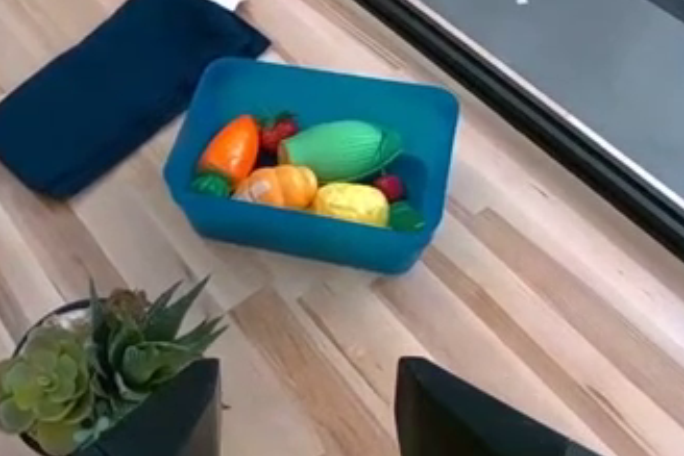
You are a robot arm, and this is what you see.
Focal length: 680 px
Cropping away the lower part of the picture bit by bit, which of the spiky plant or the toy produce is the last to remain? The toy produce
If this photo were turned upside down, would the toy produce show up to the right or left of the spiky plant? Left
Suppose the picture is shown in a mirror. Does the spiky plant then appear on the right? Yes
